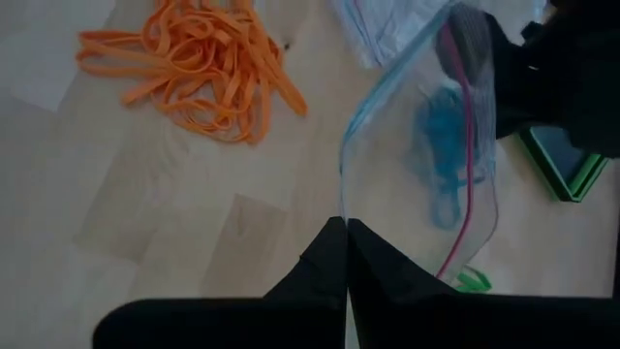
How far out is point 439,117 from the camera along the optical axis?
1.030 feet

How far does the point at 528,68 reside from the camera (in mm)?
212

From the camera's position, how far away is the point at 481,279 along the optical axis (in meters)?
0.32

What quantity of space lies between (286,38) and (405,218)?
192mm

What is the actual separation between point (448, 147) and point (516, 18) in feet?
0.65

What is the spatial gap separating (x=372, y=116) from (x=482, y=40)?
0.362 feet

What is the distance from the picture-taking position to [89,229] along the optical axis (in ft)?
0.67

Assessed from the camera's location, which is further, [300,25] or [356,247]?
[300,25]

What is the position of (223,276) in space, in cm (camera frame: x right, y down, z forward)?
(-6.6, 7.4, 23.0)

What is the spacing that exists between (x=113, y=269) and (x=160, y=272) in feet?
0.09

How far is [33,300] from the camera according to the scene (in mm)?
190

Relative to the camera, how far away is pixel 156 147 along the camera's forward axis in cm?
22.4

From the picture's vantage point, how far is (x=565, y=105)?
19.9 centimetres

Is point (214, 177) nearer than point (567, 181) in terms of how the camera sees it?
Yes

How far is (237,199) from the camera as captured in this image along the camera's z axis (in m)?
0.24

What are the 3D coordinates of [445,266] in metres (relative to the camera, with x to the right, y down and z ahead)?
(0.127, 0.087, 0.301)

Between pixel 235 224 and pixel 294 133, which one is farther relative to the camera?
pixel 294 133

